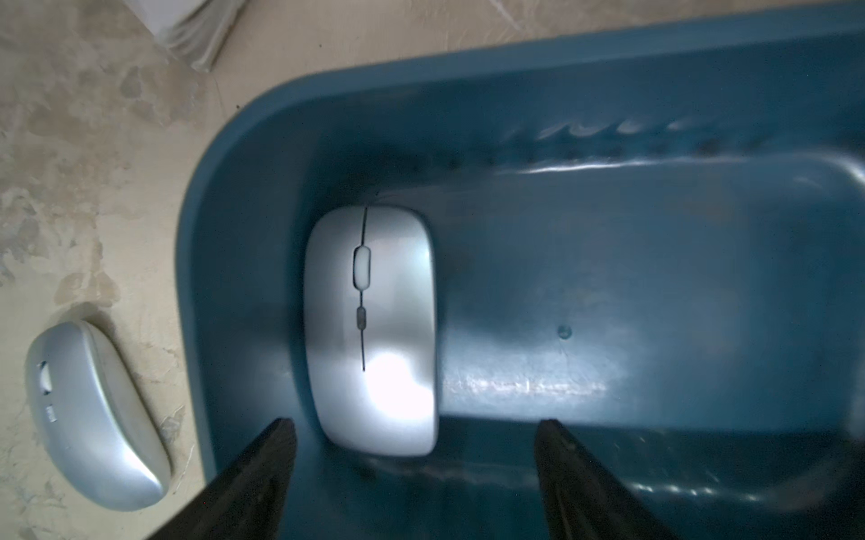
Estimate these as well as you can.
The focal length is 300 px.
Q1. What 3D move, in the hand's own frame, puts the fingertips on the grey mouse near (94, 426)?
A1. left: 6 in / down: 2 in / forward: 2 in

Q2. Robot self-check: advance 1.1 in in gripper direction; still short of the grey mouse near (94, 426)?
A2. yes

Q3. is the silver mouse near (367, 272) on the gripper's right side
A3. no

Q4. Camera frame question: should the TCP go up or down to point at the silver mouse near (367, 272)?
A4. up

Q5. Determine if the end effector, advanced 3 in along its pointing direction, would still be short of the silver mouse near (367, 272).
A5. no

